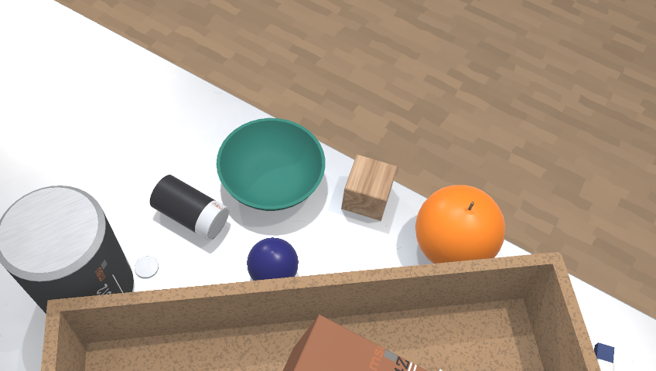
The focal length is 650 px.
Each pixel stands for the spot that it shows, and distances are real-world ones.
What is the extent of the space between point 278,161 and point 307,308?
159 millimetres

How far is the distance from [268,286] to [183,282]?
0.110 metres

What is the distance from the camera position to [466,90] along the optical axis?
4.806 ft

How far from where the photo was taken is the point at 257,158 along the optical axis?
2.019 feet

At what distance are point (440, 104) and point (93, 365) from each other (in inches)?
42.28

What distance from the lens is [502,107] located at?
144.6 cm

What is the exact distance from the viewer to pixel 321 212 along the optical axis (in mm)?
595

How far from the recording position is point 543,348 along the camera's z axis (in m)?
0.527

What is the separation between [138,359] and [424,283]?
23.1cm

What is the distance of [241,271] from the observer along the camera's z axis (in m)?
0.560

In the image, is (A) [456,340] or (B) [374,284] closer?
(B) [374,284]

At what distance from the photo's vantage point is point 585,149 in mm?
1400

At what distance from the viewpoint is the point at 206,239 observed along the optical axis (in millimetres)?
573

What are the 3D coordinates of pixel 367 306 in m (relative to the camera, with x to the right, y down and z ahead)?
(0.032, 0.098, 0.527)

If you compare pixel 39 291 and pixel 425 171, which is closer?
pixel 39 291

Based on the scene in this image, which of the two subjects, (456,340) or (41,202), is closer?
(41,202)

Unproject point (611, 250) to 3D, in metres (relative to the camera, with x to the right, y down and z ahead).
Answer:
(0.554, 0.128, 1.278)
